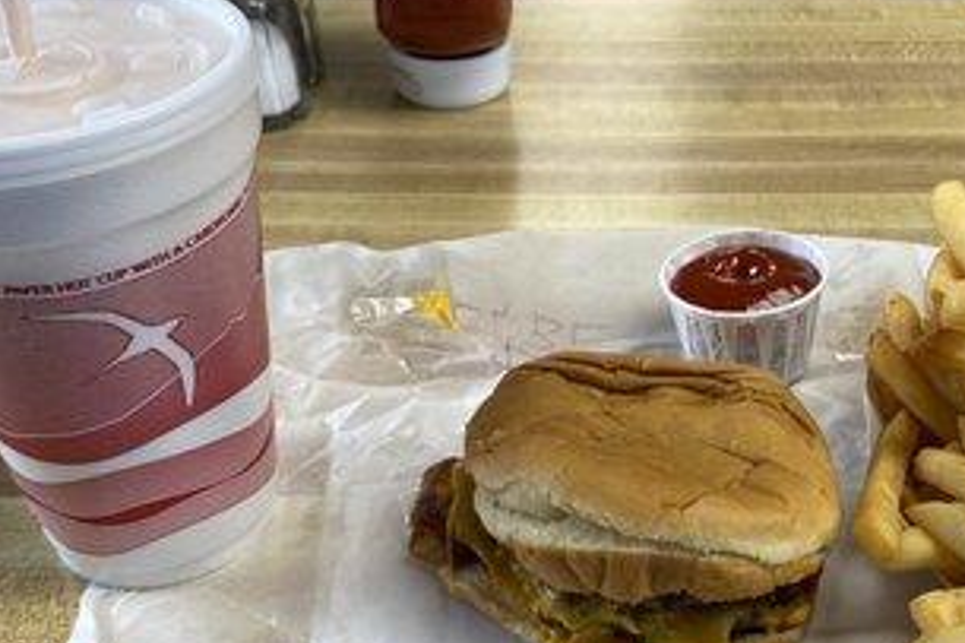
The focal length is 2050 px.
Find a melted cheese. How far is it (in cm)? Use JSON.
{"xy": [596, 619], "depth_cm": 53.4}
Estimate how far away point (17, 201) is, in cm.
46.7
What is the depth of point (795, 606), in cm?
53.2
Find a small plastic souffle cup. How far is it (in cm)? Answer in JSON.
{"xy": [748, 327], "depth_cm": 61.6}
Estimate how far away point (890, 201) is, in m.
0.729
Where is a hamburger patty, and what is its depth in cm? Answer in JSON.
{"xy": [580, 612], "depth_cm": 53.4}
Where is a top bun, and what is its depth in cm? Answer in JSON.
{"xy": [653, 476], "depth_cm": 51.9}
